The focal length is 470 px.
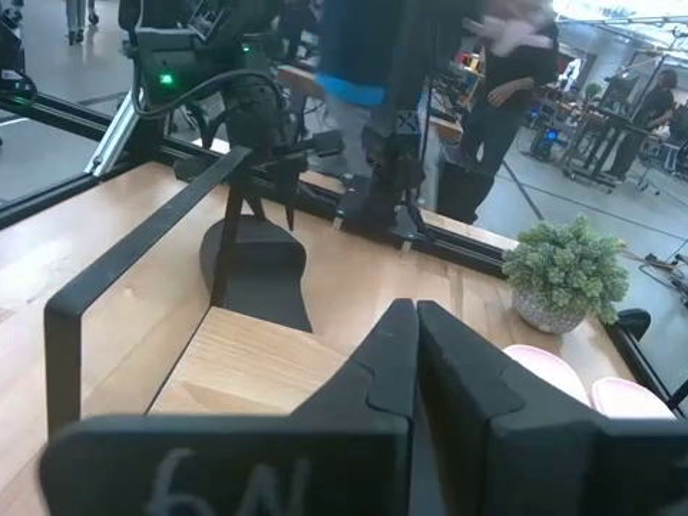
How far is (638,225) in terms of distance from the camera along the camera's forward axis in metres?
3.81

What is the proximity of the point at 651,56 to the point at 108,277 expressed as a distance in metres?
5.05

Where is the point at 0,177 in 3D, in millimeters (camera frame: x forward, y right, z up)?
(2182, -1581, 374)

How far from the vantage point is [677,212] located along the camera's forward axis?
391.2 cm

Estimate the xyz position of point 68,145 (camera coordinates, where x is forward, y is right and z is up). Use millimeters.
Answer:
(2684, -1572, 643)

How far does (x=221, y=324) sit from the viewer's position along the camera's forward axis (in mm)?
366

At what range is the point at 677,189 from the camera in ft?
13.13

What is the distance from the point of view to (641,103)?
159.20 inches

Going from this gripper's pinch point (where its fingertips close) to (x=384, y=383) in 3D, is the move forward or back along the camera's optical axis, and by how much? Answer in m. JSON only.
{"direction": "back", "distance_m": 0.043}

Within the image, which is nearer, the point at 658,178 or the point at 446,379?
the point at 446,379

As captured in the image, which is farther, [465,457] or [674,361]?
[674,361]

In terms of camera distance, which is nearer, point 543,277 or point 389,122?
point 543,277

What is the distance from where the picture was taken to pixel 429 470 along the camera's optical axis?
0.30 metres

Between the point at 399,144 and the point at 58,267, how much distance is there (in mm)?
424

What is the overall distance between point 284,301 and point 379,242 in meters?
0.26

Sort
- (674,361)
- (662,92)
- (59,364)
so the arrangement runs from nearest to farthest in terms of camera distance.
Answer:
(59,364) → (674,361) → (662,92)

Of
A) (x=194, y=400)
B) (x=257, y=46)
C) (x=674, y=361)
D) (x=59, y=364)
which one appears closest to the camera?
(x=59, y=364)

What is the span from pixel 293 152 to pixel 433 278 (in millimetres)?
265

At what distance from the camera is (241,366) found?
0.33m

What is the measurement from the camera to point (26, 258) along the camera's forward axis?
0.44 meters

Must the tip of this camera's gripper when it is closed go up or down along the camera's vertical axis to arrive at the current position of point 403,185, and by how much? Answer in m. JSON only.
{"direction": "up", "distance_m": 0.124}

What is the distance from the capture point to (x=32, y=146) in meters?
2.55

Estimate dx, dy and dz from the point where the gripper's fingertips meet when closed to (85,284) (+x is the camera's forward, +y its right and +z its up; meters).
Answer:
(0.047, -0.102, 0.009)

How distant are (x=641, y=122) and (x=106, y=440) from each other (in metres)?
5.08

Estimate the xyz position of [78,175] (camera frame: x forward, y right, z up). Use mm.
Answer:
(608, -343, 107)

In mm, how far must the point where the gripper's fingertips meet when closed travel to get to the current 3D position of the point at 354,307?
414

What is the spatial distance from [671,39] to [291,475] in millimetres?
5167
